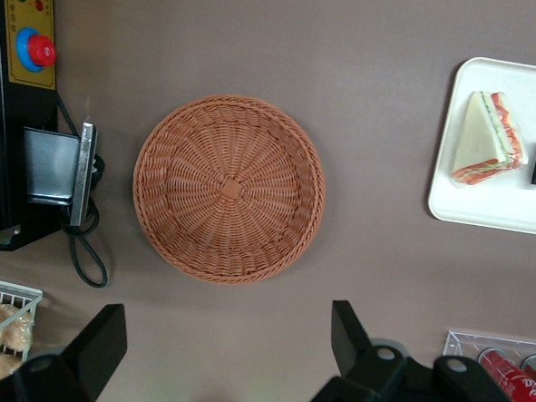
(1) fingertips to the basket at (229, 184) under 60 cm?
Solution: yes
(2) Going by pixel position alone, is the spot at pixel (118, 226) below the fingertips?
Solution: no
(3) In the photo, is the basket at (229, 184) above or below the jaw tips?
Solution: above
